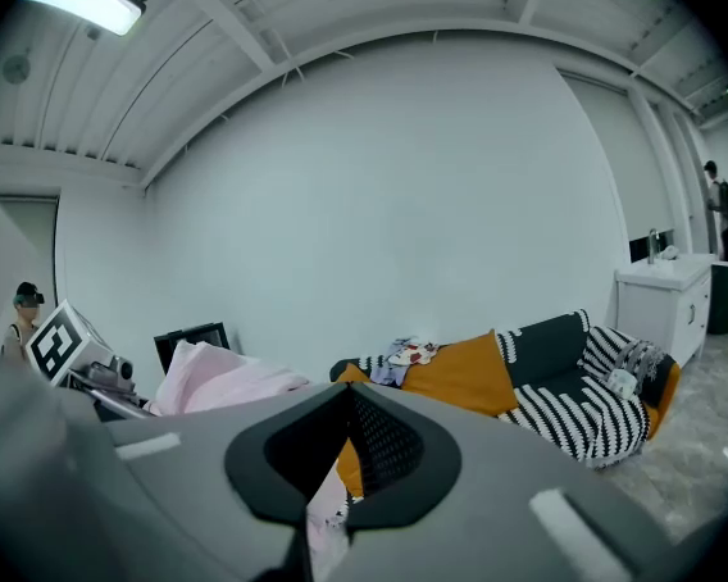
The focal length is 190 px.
How far does the camera sit from the spot at column 237, row 296, in millimetres? Answer: 1215
How far does the camera sit from the spot at column 382, row 381, in millimetres? Answer: 932
How far does the camera sit from the spot at column 251, row 164, in millimetres? Answer: 1094
How far does the camera sit from the spot at column 363, row 369, in millimetres? Answer: 1002
How far does the camera sit from the spot at column 345, row 476, in millimetres? Answer: 584
